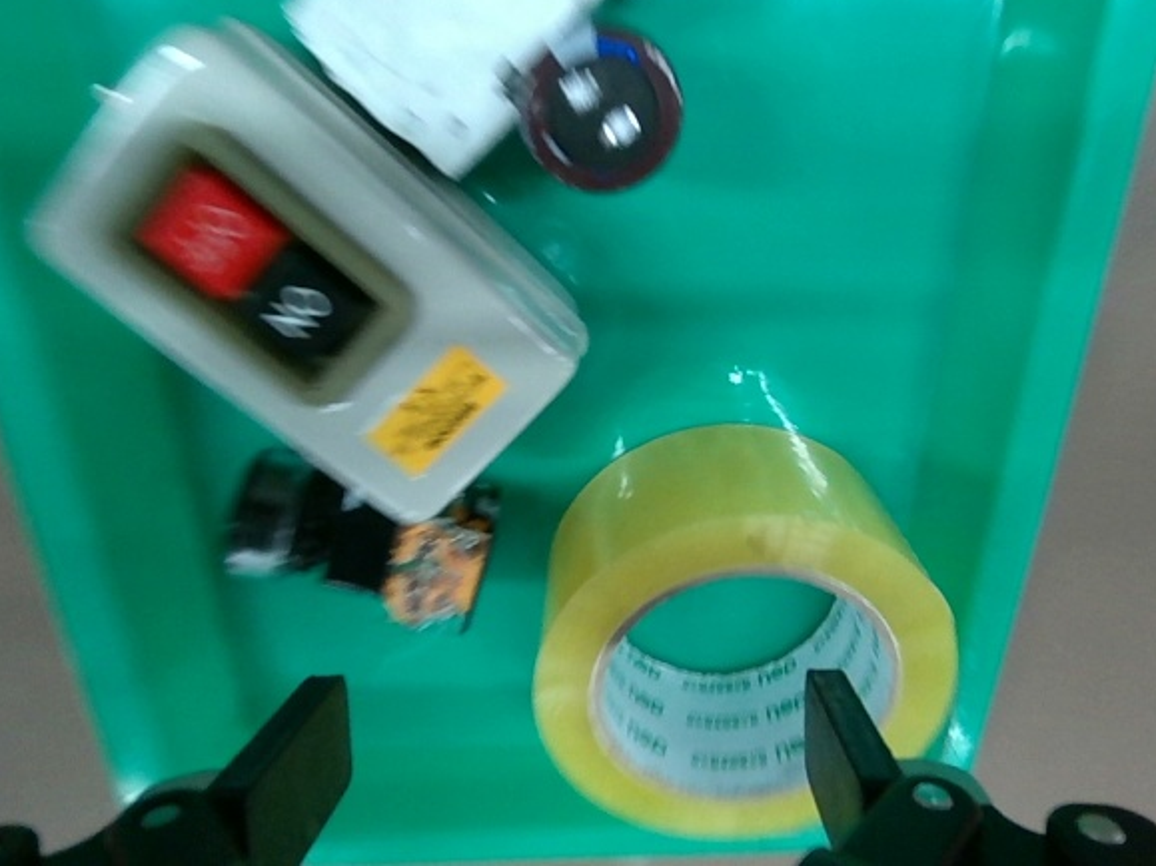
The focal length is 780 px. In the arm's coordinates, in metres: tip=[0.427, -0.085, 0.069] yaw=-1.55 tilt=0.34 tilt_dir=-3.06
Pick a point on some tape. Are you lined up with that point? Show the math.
Tape: pixel (683, 751)
Going straight down, the gripper lands at: (583, 606)
Offset right in the image ≈ 0.027 m
Offset up in the image ≈ -0.069 m
Image right, in the arm's axes = (cos(yaw), sin(yaw)) = (cos(-1.55), sin(-1.55)) = (0.021, -1.000)
Image up, in the arm's axes = (-sin(yaw), cos(yaw)) = (1.000, 0.021)
Move = offset right × image right + offset up × image up = 0.027 × (0.021, -1.000) + (-0.069) × (1.000, 0.021) = (-0.068, -0.028) m
Goal = tip + move = (0.427, -0.085) + (-0.068, -0.028) = (0.359, -0.113) m
Distance to move = √((-0.068)² + (-0.028)²) = 0.074 m
Lined up (within 0.02 m)? 0.074 ≥ 0.02, so no
